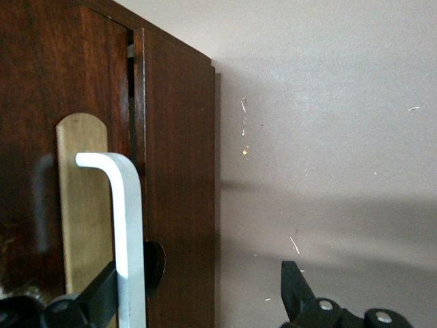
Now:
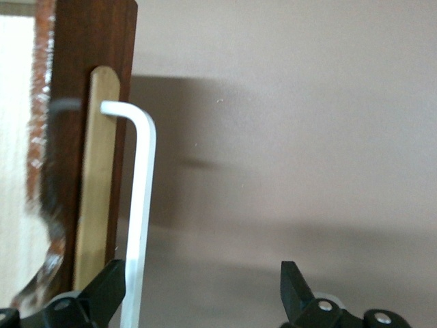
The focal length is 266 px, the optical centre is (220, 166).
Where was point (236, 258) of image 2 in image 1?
out of view
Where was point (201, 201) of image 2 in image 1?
[391, 247]
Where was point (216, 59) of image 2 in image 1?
[408, 45]
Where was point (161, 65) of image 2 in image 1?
[319, 67]
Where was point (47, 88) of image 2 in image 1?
moved
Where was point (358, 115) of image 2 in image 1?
out of view
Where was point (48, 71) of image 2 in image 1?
moved
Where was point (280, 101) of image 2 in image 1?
out of view
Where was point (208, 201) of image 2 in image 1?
[402, 249]
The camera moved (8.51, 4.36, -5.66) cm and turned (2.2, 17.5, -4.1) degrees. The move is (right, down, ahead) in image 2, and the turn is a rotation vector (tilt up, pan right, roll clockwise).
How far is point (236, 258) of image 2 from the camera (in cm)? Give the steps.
Match in image 1: out of view, so can't triangulate
Estimated depth: about 29.5 cm
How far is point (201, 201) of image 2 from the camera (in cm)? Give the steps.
Match in image 1: (391, 247)
Lens distortion: small
Corrected for the turn = (391, 247) rotated by (-2.2, -17.5, 4.1) degrees = (288, 255)
Shift in x = 288 - 201 = 87 px
Pixels from centre = 288 - 220 = 68 px
Depth = (focal length * move right - pixels from centre * move ahead) / shift = (266 * 8.51 - 68 * (-5.66)) / 87 = (2263.66 - (-384.88)) / 87 = 2648.54 / 87 = 30.4 cm
